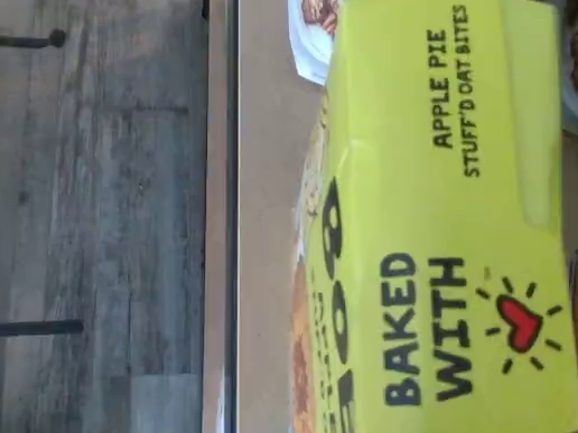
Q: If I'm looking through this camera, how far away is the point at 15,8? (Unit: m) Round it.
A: about 1.12 m
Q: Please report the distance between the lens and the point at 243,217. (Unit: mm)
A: about 293 mm
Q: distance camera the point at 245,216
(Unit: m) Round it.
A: about 0.29 m
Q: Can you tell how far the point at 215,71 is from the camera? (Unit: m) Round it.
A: about 1.05 m
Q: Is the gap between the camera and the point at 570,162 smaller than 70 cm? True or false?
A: true
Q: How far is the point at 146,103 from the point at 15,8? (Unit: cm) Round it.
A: about 27 cm
